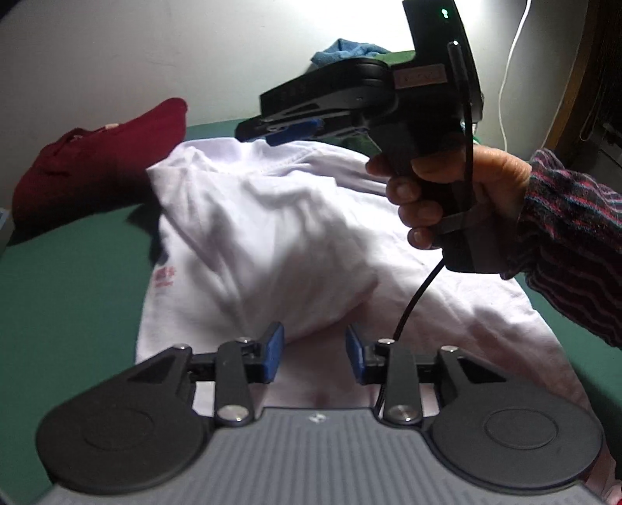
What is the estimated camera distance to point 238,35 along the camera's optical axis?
0.376 m

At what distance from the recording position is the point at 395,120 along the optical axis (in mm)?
154

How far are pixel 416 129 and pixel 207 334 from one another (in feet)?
0.631

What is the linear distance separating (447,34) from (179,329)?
255 millimetres

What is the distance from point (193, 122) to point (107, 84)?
191 millimetres

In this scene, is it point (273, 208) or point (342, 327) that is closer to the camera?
point (342, 327)

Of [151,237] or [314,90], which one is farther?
[151,237]

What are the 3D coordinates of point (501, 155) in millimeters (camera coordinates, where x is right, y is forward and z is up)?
(111, 144, 63)

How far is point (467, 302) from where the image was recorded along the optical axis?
9.54 inches

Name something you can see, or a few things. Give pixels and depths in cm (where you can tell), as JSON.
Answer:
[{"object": "green table", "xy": [58, 295]}, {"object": "crumpled white T-shirt", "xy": [272, 233], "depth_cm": 25.7}, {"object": "white cable", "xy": [505, 76]}, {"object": "folded dark red garment", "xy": [97, 163], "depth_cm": 24.7}]

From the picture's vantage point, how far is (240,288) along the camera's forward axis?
0.218 meters

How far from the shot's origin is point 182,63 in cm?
37.0

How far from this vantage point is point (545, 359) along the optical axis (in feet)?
0.663

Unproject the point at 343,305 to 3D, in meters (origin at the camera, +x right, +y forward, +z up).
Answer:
(0.018, 0.216, -0.035)

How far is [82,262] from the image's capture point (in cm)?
22.2

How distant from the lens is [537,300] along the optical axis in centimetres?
25.7

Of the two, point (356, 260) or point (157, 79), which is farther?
point (157, 79)

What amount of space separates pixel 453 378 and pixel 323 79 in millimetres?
151
